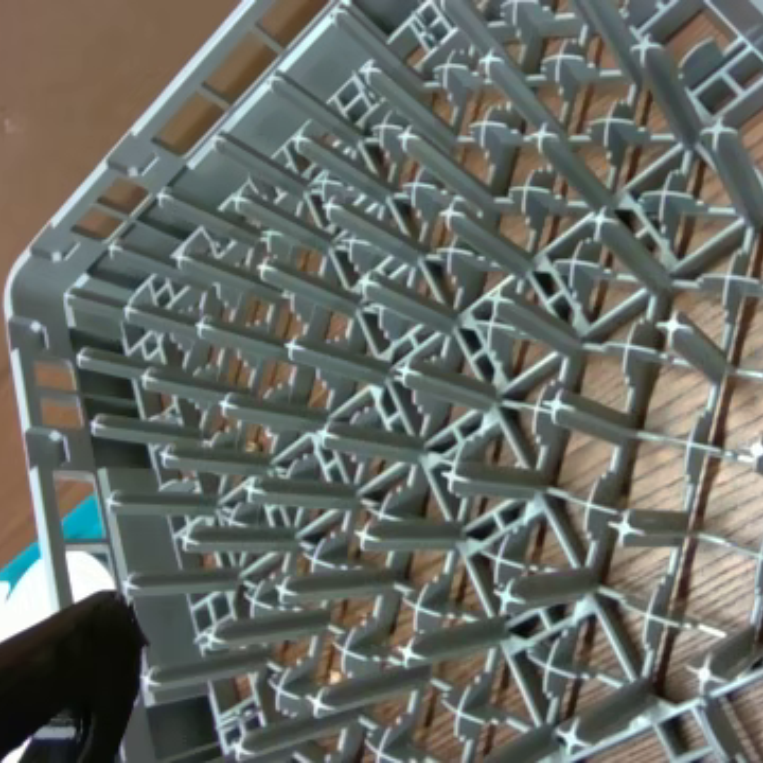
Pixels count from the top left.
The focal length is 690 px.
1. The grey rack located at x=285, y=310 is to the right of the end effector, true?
nope
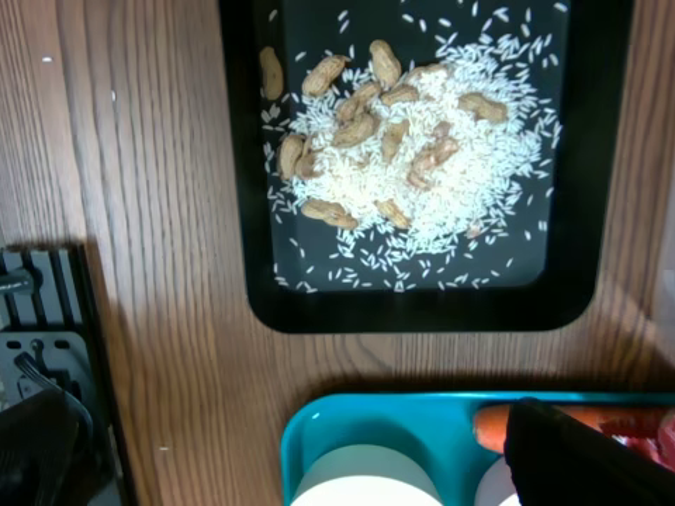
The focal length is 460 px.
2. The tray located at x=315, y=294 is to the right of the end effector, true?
yep
